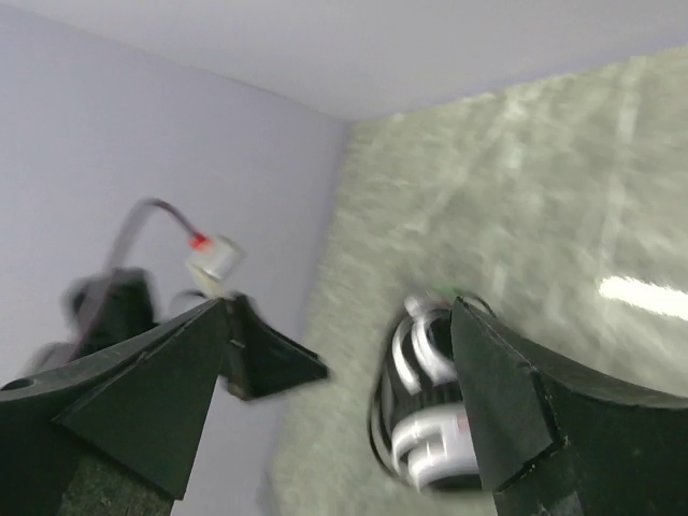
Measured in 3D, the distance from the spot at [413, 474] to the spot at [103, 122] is 67 centimetres.
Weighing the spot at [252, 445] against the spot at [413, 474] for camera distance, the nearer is the spot at [413, 474].
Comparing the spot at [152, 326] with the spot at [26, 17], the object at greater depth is the spot at [26, 17].
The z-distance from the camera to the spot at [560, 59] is 33 centimetres.
